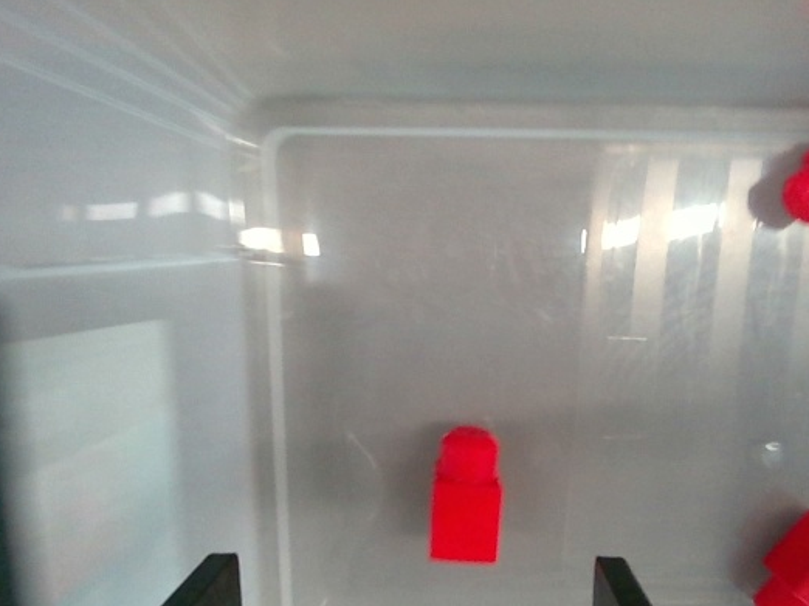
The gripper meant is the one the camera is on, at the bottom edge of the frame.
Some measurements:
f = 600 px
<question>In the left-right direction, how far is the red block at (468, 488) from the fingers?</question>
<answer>Right 1.7 centimetres</answer>
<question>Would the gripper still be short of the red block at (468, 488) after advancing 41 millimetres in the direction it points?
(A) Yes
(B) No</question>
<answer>(A) Yes</answer>
